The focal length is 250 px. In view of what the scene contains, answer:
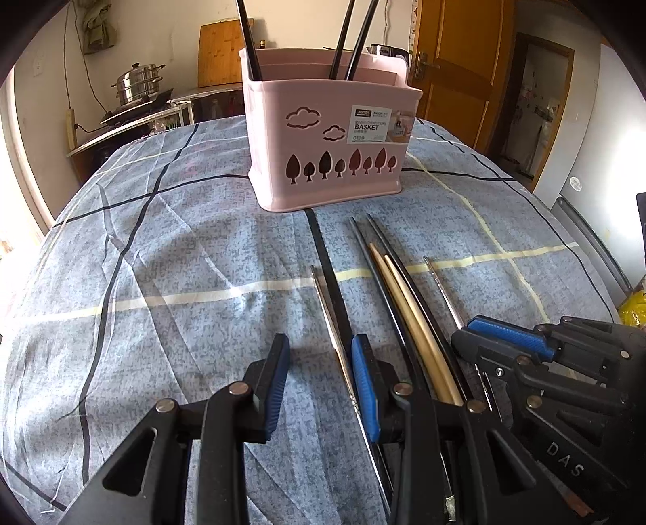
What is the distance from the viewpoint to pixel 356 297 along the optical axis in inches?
5.73

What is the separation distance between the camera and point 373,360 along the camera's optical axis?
95mm

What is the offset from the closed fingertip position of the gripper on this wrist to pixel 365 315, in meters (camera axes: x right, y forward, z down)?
(0.026, 0.007, -0.014)

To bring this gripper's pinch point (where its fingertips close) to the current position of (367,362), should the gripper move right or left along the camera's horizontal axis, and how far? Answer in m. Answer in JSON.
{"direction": "right", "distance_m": 0.020}

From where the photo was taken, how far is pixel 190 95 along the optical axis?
2.491ft

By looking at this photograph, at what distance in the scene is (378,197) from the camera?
22.1 centimetres

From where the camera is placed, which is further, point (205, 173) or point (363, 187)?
point (205, 173)

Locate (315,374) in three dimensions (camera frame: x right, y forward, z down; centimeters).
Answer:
(-0.2, 11.5, 4.7)

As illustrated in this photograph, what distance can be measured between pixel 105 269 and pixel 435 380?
0.246m

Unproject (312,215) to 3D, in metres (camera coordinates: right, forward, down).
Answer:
(-0.005, 0.194, -0.049)

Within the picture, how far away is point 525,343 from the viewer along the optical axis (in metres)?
0.092

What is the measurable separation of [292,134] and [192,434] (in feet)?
0.601

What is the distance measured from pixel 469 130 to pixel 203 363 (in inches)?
73.26

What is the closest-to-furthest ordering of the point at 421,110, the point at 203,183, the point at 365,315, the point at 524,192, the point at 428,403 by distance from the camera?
the point at 428,403 < the point at 365,315 < the point at 203,183 < the point at 524,192 < the point at 421,110

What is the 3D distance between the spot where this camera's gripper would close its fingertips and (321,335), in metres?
0.005

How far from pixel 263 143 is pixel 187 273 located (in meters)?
0.108

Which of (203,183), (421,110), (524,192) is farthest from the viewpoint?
(421,110)

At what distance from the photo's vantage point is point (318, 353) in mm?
123

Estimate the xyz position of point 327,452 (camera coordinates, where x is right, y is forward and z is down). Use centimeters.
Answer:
(0.4, 9.1, 7.7)

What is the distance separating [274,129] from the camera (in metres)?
0.150

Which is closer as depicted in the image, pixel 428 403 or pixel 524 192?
pixel 428 403

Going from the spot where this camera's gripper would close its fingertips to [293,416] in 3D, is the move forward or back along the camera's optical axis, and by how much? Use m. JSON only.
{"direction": "back", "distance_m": 0.029}

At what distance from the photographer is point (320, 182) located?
199mm

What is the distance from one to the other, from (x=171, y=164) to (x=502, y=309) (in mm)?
391

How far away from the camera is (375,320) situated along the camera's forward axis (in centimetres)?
13.6

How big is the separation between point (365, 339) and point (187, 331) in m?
0.096
